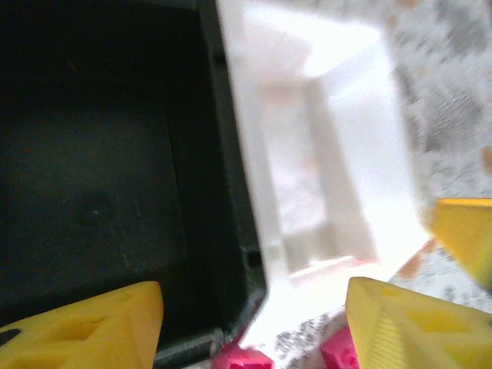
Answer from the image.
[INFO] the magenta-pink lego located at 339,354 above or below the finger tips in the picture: below
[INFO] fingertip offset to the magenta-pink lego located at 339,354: right 6 cm, then down 13 cm, then forward 7 cm
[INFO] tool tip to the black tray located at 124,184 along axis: 9 cm
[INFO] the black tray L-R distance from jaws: left 8 cm
